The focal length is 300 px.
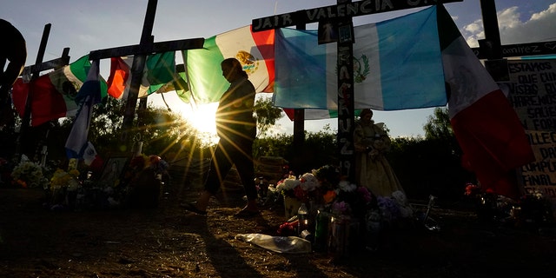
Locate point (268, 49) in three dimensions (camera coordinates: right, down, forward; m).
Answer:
(-0.18, -1.76, 5.96)

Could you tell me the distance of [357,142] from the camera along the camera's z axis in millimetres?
4609

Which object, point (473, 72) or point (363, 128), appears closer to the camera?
point (473, 72)

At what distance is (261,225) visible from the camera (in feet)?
12.7

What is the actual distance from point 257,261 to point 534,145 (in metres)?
5.49

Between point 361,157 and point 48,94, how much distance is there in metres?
8.85

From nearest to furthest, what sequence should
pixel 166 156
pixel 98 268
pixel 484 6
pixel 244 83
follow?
pixel 98 268 → pixel 244 83 → pixel 484 6 → pixel 166 156

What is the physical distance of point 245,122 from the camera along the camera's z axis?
13.6 feet

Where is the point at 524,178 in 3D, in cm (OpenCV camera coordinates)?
(418, 67, 516)

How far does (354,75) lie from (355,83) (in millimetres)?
137

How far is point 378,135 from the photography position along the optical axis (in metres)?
4.64

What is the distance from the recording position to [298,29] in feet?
17.2

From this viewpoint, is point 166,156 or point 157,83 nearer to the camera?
point 157,83

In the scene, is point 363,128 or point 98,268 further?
point 363,128

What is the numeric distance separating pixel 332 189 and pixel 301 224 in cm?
53

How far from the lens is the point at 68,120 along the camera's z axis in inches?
1094

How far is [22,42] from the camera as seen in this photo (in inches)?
93.7

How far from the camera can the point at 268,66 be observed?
6043 mm

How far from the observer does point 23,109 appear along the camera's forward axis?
9.36 m

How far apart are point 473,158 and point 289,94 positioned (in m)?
2.67

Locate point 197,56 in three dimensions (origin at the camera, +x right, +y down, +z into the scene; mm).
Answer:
(-1705, -1742, 6449)

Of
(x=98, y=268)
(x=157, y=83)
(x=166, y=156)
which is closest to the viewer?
(x=98, y=268)

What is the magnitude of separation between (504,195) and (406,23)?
2.65 meters
